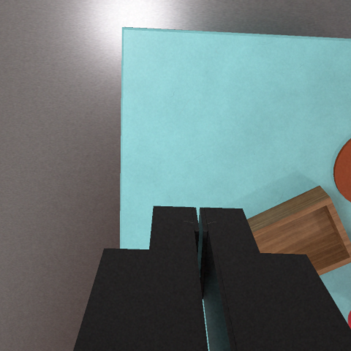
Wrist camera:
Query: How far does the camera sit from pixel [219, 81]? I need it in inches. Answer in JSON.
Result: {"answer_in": 14.4}
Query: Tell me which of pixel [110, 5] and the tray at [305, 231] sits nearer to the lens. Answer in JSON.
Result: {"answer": "tray at [305, 231]"}
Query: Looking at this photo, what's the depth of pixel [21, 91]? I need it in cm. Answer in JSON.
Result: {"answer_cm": 101.5}
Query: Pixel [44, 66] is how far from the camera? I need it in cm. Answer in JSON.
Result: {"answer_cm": 99.3}
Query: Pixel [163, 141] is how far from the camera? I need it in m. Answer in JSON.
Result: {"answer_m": 0.387}
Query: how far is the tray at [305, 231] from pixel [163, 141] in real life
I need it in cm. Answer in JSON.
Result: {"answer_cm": 17.9}
